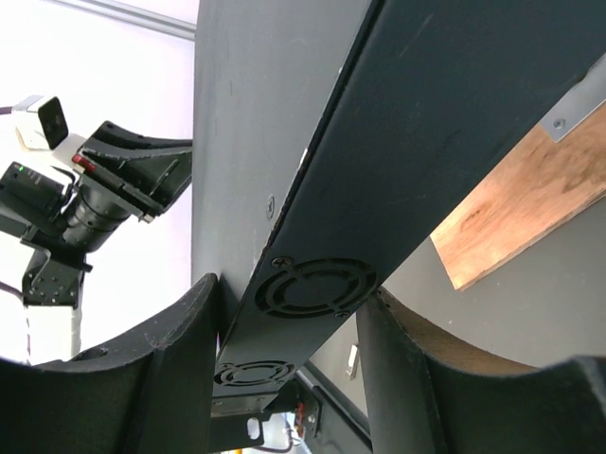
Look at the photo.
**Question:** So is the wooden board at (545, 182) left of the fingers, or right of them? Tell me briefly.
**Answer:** Horizontally, the wooden board at (545, 182) is offset from the gripper to the right.

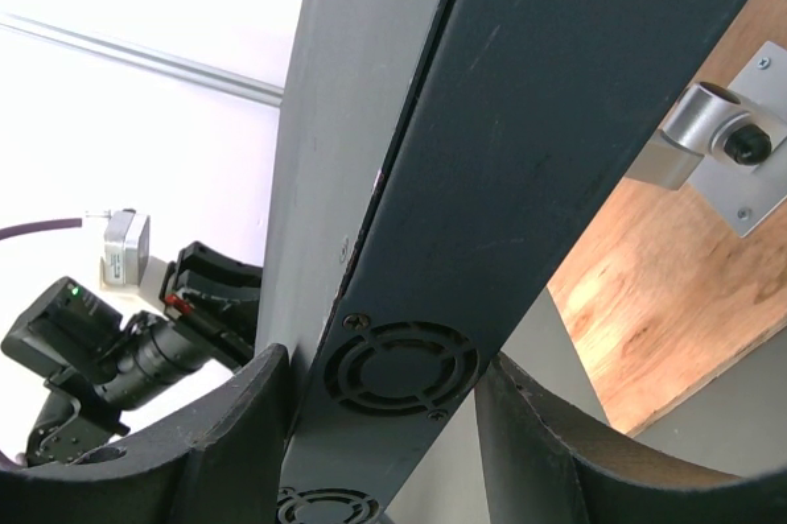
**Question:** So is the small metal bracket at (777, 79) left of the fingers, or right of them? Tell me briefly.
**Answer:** Horizontally, the small metal bracket at (777, 79) is offset from the gripper to the right.

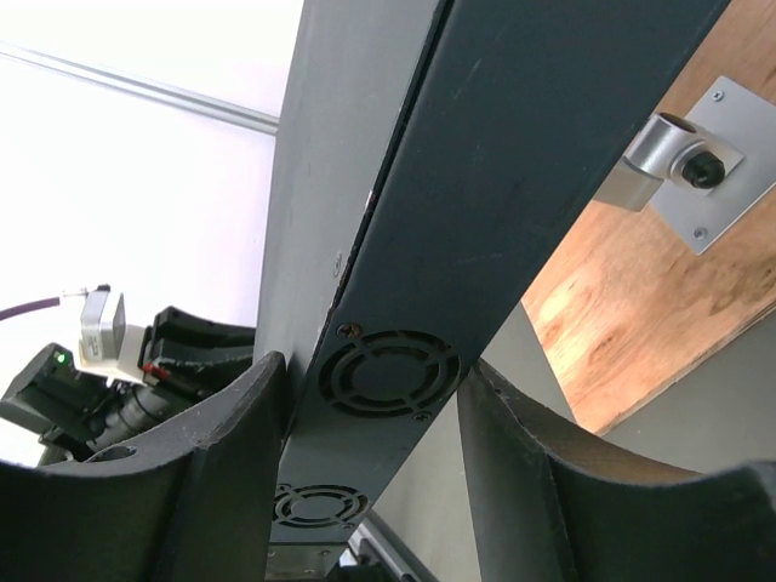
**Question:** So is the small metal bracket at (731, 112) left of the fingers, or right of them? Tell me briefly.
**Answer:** Horizontally, the small metal bracket at (731, 112) is offset from the gripper to the right.

